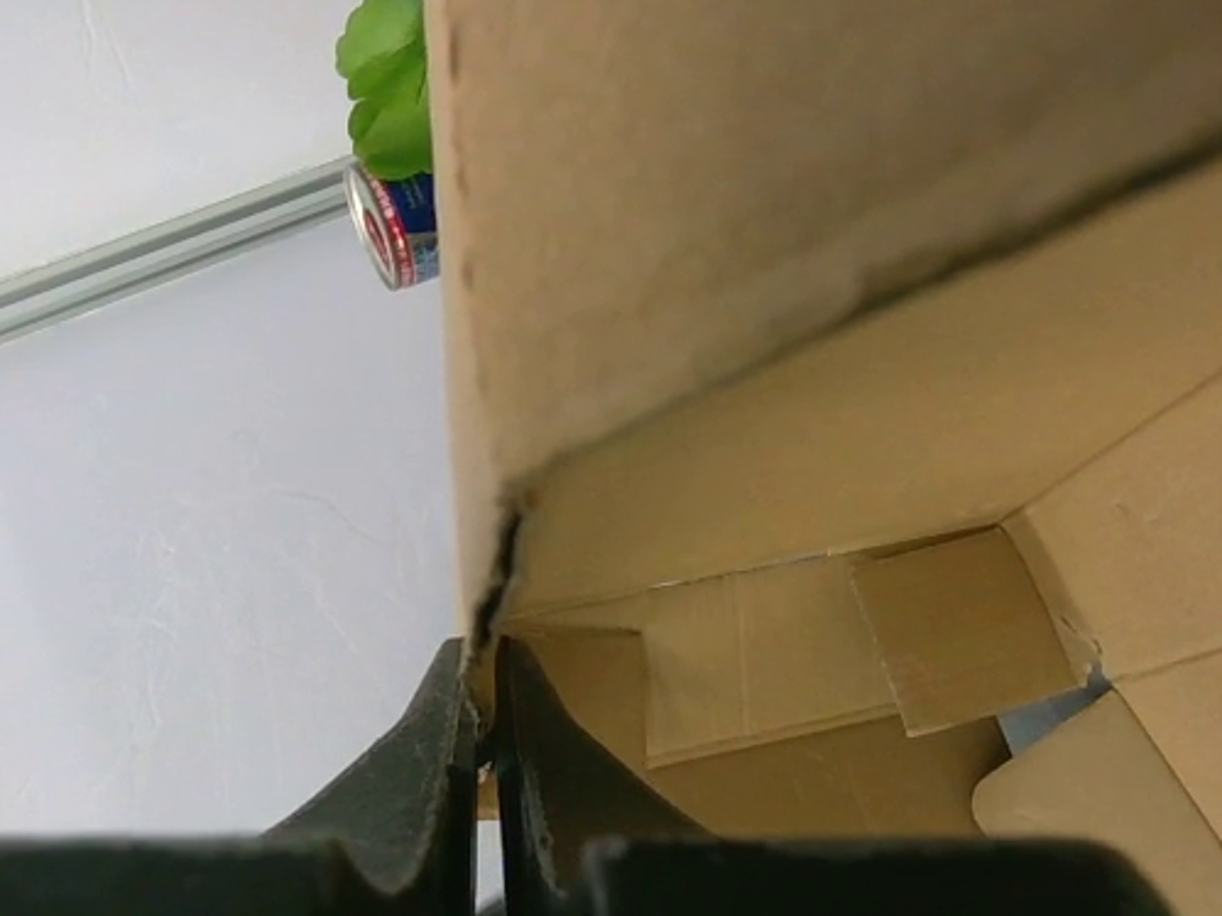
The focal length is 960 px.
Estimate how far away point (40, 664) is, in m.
0.66
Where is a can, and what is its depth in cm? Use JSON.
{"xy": [393, 214], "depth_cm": 35.4}
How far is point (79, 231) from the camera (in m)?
0.67
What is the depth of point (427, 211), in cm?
35.6
